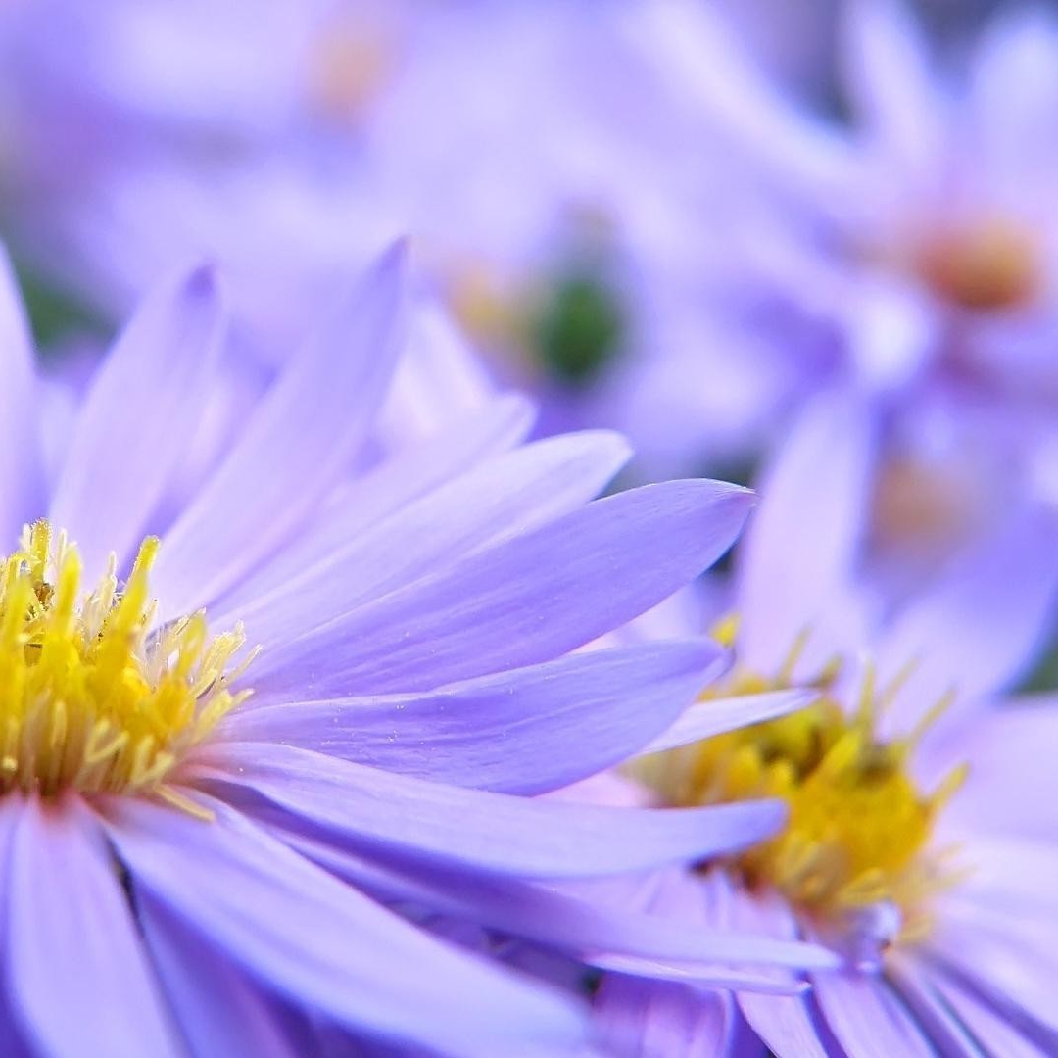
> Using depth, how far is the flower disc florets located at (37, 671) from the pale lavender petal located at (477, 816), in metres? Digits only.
0.013
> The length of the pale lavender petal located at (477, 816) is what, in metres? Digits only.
0.013
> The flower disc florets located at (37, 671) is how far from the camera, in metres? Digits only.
0.068
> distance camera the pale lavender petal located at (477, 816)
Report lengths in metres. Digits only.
0.062
